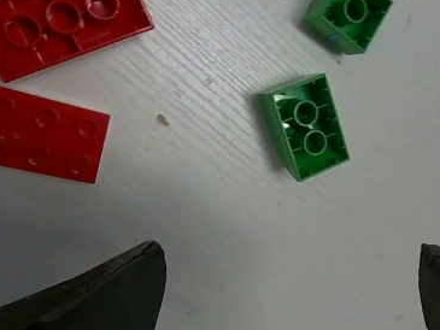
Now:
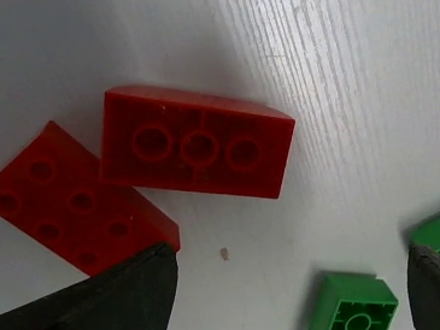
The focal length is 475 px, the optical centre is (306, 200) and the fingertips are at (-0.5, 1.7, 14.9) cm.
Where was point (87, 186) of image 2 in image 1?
out of view
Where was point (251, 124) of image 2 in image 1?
out of view
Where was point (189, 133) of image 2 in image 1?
[47, 7]
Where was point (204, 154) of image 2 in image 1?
[72, 20]
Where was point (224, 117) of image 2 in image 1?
out of view
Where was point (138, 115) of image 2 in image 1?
out of view
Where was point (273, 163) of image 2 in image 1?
out of view
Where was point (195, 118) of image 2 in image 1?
out of view
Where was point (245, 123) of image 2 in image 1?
out of view
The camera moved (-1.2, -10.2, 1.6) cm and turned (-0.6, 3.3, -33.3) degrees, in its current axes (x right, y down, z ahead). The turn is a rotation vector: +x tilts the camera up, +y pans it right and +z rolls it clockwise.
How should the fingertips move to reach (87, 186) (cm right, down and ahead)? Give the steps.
Match in image 1: out of view, so can't triangulate
Depth ≈ 16.2 cm
Right of the camera = (x − centre x) × depth ÷ focal length = (87 − 306) × 16.2 ÷ 475 = -7.5 cm
Down from the camera = (y − centre y) × depth ÷ focal length = (186 − 200) × 16.2 ÷ 475 = -0.5 cm
Offset = (right, down, depth) − fingertips = (-7.5, -0.5, 16.2) − (-0.5, 1.7, 14.9) = (-7.0, -2.2, 1.3) cm
If I closed now, would that point be between the fingertips? no
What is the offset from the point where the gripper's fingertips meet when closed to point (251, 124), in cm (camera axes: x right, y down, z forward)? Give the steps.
Match in image 1: out of view, so can't triangulate
Depth ≈ 16.9 cm
Right of the camera = (x − centre x) × depth ÷ focal length = (251 − 306) × 16.9 ÷ 475 = -2.0 cm
Down from the camera = (y − centre y) × depth ÷ focal length = (124 − 200) × 16.9 ÷ 475 = -2.7 cm
Offset = (right, down, depth) − fingertips = (-2.0, -2.7, 16.9) − (-0.5, 1.7, 14.9) = (-1.5, -4.4, 2.0) cm
If I closed now, would that point be between the fingertips? no
